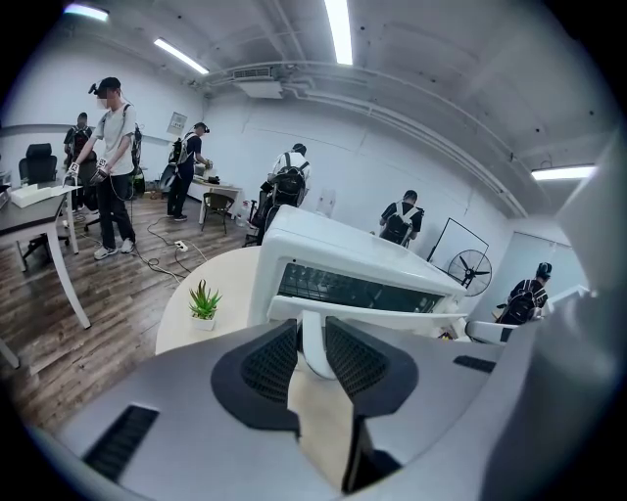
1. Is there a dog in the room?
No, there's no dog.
2. Depth-wise, which is further back, pixel (309, 110) or the spot at (313, 343)?
pixel (309, 110)
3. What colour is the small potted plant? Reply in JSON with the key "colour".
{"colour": "green"}
4. How far from the spot at (313, 343) is pixel (255, 196)? No need to be exact.
about 321 cm
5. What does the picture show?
A gripper is in front of a white appliance with a dark window, in a room where several people wearing backpacks stand around near tables.
6. From where the camera sits, does pixel (370, 339) lie nearer than pixel (255, 196)? Return a boolean.
true
